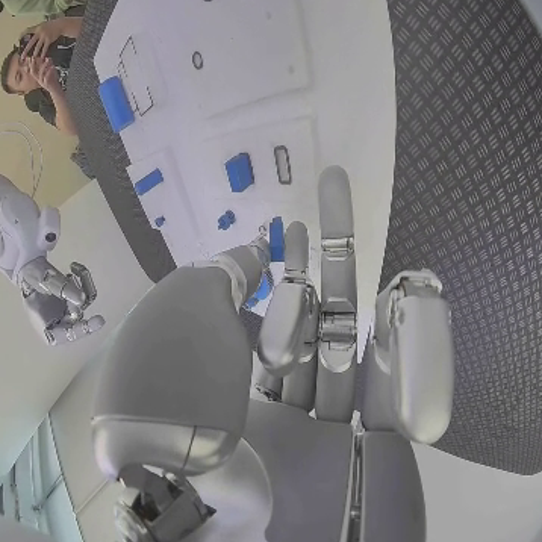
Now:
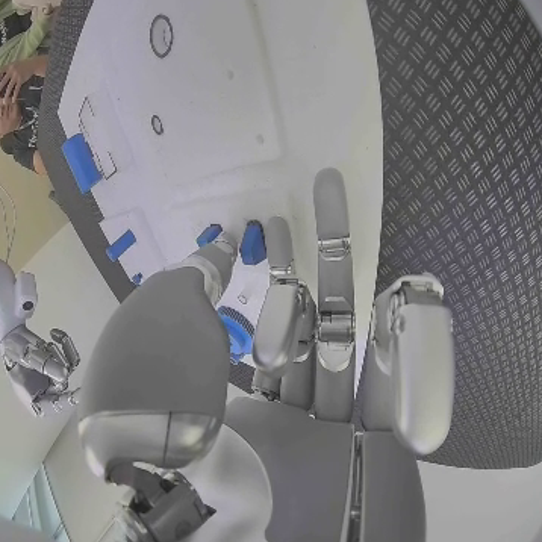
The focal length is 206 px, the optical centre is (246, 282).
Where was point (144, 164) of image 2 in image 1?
[180, 100]
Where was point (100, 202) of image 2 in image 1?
[129, 147]
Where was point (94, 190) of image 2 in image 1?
[124, 134]
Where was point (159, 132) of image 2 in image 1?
[199, 67]
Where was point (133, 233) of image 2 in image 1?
[161, 172]
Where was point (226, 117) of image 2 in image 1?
[262, 52]
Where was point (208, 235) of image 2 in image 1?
[236, 160]
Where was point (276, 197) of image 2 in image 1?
[302, 125]
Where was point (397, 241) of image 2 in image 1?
[412, 177]
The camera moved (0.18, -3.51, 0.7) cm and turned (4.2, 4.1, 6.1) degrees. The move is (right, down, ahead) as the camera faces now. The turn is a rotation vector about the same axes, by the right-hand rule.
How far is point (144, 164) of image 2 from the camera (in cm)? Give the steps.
Same point in image 1: (180, 100)
Lens distortion: too large to triangulate
Depth ≈ 16.4 cm
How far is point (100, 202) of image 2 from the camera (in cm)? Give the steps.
Same point in image 1: (129, 147)
Lens distortion: too large to triangulate
Depth ≈ 27.1 cm
